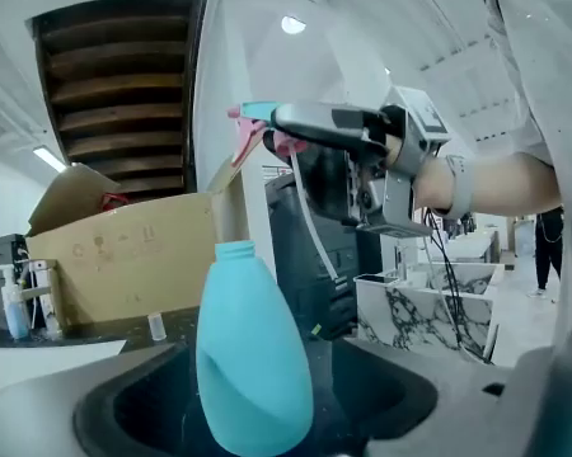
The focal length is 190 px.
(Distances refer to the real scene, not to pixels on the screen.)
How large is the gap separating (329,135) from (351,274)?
1.067 metres

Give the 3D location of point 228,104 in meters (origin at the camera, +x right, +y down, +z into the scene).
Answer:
(-0.262, -0.613, 0.837)

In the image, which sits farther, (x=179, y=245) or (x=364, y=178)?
(x=179, y=245)

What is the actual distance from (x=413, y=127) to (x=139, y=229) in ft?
1.612

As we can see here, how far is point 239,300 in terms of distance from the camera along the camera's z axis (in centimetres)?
9.3

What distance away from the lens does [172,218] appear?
38.9 cm

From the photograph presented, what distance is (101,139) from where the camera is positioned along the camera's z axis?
1.236 metres

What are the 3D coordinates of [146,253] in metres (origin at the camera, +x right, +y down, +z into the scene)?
(-0.312, 0.050, 0.361)

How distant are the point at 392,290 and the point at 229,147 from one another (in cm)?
89.8

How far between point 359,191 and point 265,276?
0.156 meters

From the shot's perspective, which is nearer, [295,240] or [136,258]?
[136,258]

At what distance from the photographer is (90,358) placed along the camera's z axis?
0.545 ft

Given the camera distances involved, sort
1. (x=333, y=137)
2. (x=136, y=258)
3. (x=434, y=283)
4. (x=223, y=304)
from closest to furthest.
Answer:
1. (x=223, y=304)
2. (x=333, y=137)
3. (x=136, y=258)
4. (x=434, y=283)

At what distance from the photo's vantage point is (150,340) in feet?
0.782

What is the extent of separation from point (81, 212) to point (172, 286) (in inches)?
18.18

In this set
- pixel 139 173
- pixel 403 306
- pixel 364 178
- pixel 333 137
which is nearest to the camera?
pixel 333 137

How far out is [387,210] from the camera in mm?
168

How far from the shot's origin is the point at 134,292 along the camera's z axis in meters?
0.347

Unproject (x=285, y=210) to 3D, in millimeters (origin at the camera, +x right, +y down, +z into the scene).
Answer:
(-2, -97, 1009)

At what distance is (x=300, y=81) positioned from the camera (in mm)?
1981

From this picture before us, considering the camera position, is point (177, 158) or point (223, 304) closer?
point (223, 304)

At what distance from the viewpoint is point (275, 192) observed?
3.373 feet

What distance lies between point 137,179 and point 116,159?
329 mm
